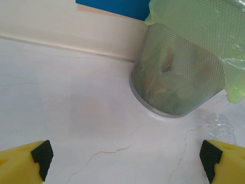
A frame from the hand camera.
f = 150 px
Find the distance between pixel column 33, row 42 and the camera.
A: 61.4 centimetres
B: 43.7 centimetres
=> B
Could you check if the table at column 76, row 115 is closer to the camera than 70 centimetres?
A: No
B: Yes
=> B
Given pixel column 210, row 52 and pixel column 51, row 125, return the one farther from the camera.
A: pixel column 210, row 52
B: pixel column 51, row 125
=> B
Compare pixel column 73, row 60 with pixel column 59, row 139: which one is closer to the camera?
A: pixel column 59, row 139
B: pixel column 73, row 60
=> A
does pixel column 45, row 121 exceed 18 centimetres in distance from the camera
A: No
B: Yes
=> B
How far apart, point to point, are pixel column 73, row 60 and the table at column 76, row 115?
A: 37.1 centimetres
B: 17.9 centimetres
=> B
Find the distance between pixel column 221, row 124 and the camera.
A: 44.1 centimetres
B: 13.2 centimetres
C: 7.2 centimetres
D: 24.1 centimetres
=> A
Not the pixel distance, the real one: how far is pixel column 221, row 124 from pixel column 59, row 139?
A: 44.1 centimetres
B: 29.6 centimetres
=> A
